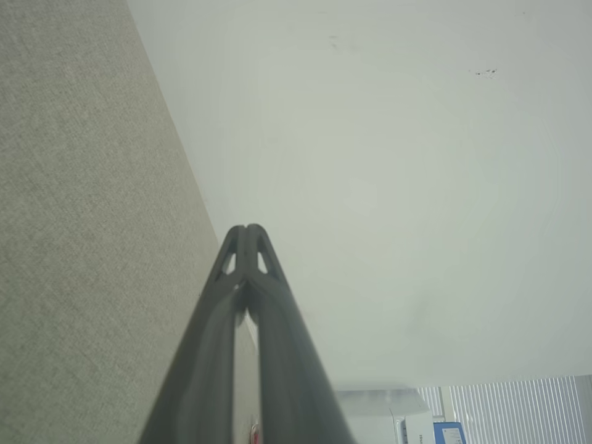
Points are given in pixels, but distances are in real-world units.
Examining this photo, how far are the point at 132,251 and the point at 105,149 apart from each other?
8.7 cm

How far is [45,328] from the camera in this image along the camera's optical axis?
154 millimetres

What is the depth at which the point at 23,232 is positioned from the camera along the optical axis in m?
0.146

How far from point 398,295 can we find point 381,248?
0.644 feet

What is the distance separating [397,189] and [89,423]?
66.0cm

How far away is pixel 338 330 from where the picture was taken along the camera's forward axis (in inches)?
39.31

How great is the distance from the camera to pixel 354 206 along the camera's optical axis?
719 mm

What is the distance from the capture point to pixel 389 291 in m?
0.903

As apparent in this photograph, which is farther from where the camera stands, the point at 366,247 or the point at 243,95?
the point at 366,247

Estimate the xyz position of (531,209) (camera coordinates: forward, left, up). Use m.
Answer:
(0.765, -0.547, 0.031)

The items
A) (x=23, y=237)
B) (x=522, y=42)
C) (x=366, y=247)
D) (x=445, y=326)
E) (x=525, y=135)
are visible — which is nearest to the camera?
(x=23, y=237)

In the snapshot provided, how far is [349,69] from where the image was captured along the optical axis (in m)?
0.544

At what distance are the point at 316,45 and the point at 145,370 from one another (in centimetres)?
53.1

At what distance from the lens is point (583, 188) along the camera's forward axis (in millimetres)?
743

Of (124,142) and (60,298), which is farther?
(124,142)

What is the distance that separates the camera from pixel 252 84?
0.542 meters

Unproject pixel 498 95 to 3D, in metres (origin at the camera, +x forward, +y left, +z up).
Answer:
(0.597, -0.377, 0.238)

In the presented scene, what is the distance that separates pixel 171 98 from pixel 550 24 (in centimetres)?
67.1

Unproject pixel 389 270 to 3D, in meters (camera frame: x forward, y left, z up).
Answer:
(0.850, -0.245, -0.126)

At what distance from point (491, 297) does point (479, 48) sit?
0.658m

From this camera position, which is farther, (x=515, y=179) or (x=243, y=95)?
(x=515, y=179)

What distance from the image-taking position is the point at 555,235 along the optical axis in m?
0.821

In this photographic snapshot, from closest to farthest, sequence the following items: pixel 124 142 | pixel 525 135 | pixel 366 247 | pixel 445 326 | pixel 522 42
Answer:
pixel 124 142, pixel 522 42, pixel 525 135, pixel 366 247, pixel 445 326
